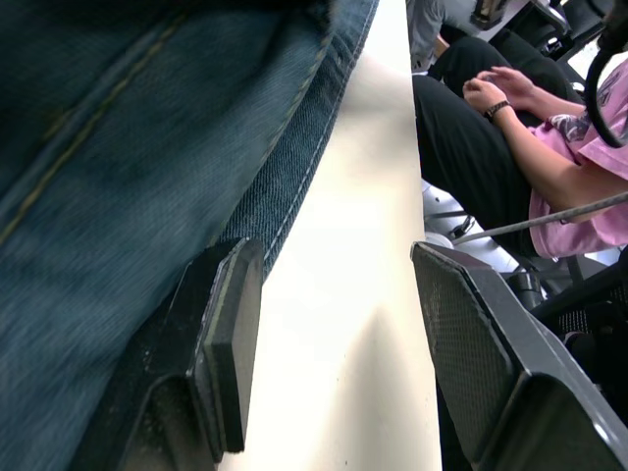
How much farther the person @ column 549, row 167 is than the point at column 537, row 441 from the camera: 26.6 inches.
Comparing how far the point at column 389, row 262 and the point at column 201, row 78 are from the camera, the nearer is the point at column 201, row 78.
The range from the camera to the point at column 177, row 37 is 3.6 inches.
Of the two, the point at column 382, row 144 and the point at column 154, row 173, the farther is the point at column 382, row 144.
